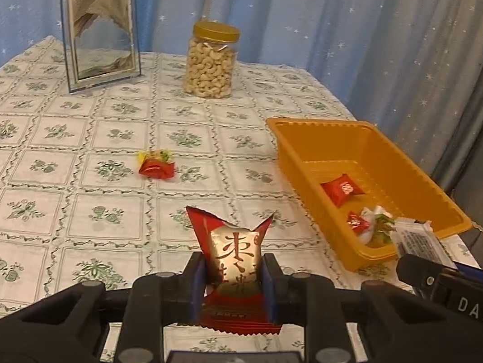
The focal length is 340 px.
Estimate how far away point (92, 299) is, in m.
0.084
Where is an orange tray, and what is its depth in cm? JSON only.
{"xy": [317, 152], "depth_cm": 53.6}
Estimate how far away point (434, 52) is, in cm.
109.6
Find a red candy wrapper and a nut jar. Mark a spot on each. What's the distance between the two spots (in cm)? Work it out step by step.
Red candy wrapper: at (232, 307), depth ≈ 13.6 cm
Nut jar: at (212, 45), depth ≈ 60.8 cm
Offset in the image plane ≈ 30.8 cm
Depth offset = 60.8 - 13.6 = 47.2 cm
Straight-line distance = √(offset in the image plane² + depth offset²) = √(30.8² + 47.2²) = 56.4 cm
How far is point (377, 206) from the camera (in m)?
0.436
